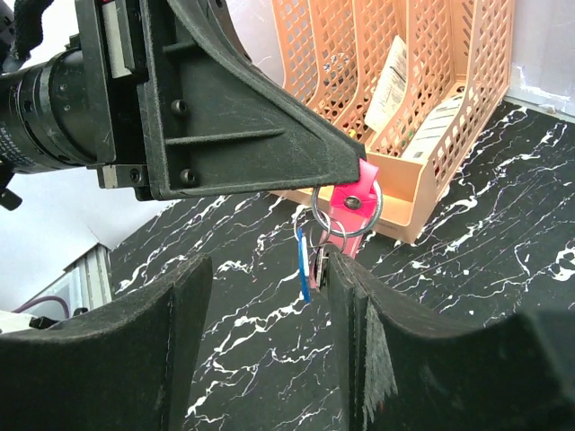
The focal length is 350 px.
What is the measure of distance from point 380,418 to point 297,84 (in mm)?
649

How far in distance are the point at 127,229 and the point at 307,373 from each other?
0.521 m

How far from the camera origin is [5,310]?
74.3 cm

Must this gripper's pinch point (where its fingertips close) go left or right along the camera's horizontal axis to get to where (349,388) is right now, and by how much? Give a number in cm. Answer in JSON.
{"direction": "right", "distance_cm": 2.6}

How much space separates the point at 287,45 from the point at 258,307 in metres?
0.446

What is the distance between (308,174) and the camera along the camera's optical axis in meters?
0.143

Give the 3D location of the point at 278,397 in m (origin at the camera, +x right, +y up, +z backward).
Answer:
(-0.011, -0.209, -0.412)

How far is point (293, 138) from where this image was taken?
0.142m

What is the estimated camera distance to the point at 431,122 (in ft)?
1.731

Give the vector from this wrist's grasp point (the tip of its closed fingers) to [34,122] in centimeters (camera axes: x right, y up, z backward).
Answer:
(-11.5, 6.4, -2.1)

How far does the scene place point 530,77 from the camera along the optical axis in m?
0.511

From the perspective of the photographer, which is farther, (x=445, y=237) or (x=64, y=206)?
(x=64, y=206)

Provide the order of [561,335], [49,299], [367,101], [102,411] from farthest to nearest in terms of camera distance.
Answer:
[49,299], [367,101], [102,411], [561,335]

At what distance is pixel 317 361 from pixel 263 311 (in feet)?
0.356

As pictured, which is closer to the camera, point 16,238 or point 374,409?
point 374,409

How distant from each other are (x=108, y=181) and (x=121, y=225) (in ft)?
2.249

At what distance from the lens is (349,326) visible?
0.345ft

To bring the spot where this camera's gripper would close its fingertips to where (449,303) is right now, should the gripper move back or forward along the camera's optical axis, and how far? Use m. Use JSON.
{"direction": "forward", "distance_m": 0.246}

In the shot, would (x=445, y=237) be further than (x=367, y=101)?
No

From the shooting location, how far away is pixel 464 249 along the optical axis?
425mm

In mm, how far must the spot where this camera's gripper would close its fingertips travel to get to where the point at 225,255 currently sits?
448

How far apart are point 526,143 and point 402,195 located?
18.0cm

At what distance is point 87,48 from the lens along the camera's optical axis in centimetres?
13.9

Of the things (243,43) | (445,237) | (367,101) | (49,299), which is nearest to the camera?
(445,237)

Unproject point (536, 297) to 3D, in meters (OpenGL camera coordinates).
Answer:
(0.258, -0.082, -0.363)

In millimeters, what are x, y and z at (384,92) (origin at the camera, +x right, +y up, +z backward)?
(149, 193, -541)

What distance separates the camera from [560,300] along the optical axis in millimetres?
353
